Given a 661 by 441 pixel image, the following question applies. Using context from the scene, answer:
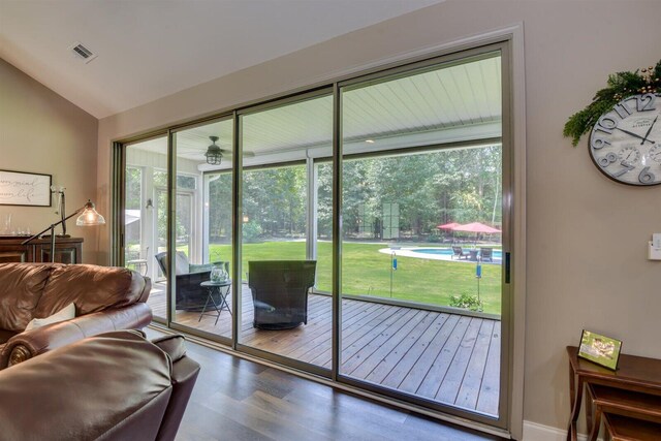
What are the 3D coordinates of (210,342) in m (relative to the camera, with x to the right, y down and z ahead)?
(-1.28, 1.30, 3.33)

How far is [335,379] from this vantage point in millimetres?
2523

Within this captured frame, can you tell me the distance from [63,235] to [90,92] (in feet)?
6.28

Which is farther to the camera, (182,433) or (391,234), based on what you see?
(391,234)

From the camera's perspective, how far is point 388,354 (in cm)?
301

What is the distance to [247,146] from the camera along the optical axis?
3.30m

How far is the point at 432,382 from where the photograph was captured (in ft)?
8.30

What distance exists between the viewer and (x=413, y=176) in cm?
325

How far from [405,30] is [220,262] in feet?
9.62

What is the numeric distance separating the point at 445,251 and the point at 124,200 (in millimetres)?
4373

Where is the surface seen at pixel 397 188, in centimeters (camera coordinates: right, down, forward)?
(68, -33, 320)

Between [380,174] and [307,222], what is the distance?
0.91 meters

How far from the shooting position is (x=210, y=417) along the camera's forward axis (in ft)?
6.84

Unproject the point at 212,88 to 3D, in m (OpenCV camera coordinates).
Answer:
(-1.25, -1.39, 3.29)

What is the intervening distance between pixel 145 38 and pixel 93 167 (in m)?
2.56

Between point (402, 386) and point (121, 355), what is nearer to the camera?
point (121, 355)

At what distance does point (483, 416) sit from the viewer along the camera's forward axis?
2018 mm

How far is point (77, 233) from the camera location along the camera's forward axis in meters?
4.48

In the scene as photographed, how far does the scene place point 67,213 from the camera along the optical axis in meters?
4.44

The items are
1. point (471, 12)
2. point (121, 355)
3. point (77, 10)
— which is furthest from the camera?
point (77, 10)

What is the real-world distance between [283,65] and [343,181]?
1.19 metres

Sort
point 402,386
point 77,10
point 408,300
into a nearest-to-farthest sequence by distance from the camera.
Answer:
point 402,386 → point 77,10 → point 408,300

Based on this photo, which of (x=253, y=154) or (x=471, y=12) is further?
(x=253, y=154)
